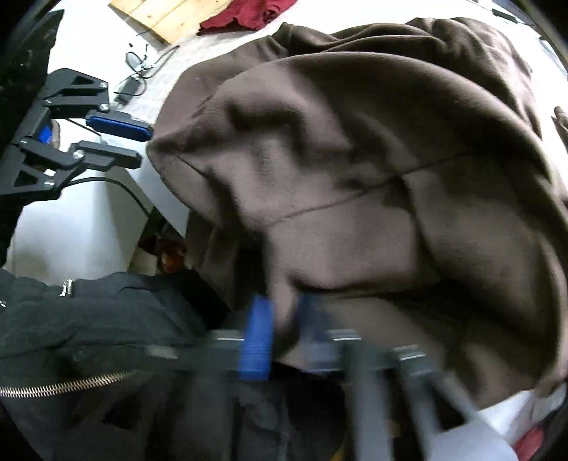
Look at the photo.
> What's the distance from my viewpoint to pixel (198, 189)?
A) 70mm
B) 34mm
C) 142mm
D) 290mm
C
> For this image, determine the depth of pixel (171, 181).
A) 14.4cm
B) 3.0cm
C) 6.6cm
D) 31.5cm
A
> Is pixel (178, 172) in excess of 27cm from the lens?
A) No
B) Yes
A
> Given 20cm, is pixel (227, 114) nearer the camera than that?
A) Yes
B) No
A
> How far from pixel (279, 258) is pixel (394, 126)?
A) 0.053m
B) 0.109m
B
